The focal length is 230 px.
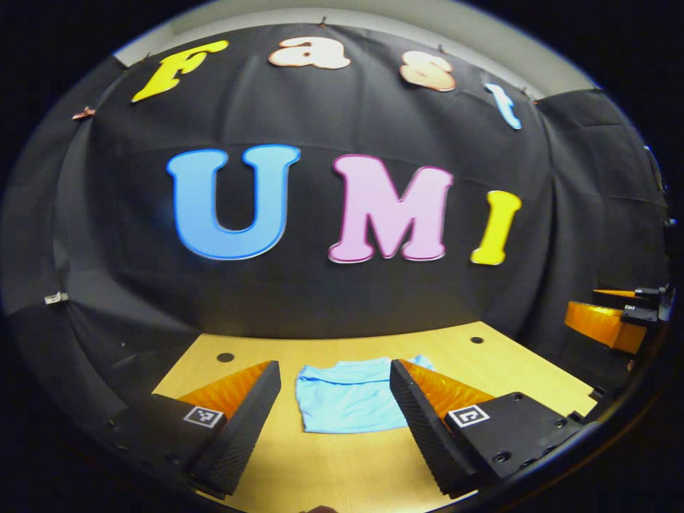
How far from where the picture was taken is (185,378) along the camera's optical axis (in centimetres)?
39.8

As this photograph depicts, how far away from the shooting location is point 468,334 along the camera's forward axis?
0.689 metres

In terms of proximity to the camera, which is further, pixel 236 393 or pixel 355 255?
pixel 355 255

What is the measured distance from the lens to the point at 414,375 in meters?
0.108

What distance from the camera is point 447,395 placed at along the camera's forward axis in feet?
0.265

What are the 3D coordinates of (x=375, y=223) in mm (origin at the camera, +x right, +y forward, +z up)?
(86, 565, 95)

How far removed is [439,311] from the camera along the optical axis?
2.269ft

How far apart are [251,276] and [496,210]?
0.778 metres

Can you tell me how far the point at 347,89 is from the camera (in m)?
0.459

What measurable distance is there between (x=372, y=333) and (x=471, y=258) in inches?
16.42

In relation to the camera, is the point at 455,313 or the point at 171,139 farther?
the point at 455,313

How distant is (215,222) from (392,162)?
1.579 ft

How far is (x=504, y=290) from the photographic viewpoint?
699 mm

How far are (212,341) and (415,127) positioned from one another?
3.122 feet

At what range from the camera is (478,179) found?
1.866ft

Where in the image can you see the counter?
[543,385]

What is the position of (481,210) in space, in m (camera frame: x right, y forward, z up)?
(0.431, 0.597, 0.162)

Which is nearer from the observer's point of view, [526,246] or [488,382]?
[488,382]

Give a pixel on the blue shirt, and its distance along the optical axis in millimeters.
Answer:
[346,395], 425 millimeters
